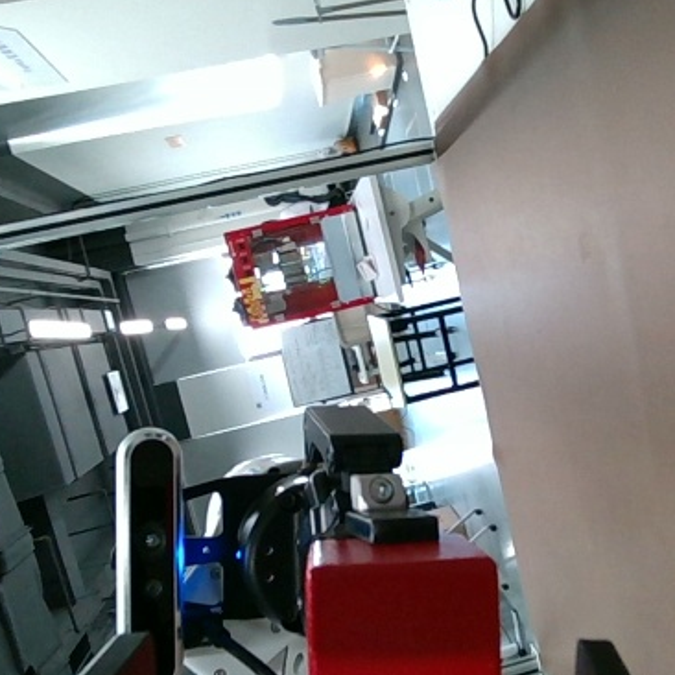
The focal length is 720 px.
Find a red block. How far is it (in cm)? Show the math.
Location: (401, 615)
Edges: (311, 652), (499, 644)
Size in pixels = sqrt((499 - 311)^2 + (652 - 644)^2) = 188 px
True size: about 4.8 cm
Distance from the camera = focal length * true size / size in pixels = 720 * 4.8 / 188 = 18.4 cm
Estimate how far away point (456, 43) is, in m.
1.153
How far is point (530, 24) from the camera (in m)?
0.847
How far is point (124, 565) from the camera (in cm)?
32.8
